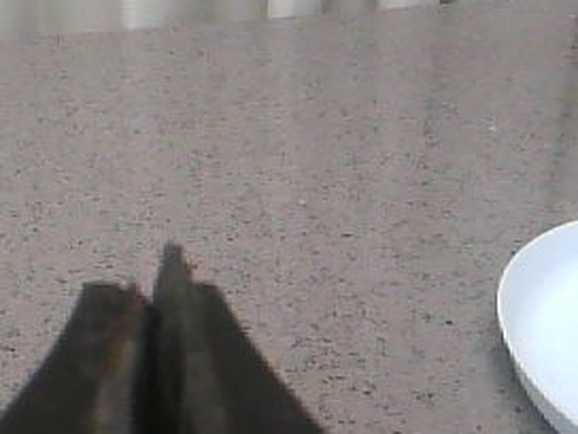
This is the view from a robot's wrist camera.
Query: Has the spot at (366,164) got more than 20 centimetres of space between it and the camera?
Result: yes
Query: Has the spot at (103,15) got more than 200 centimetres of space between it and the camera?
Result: no
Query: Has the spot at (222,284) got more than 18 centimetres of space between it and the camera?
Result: yes
